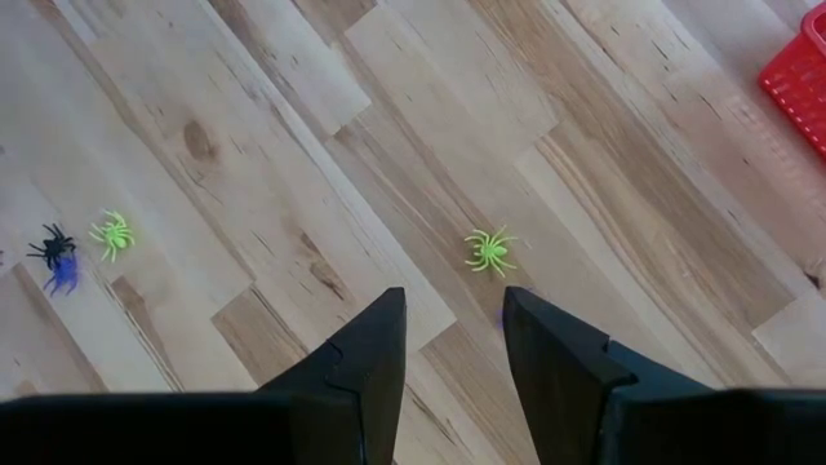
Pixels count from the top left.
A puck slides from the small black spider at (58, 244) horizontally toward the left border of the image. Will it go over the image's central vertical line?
no
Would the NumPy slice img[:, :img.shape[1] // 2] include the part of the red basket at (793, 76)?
no
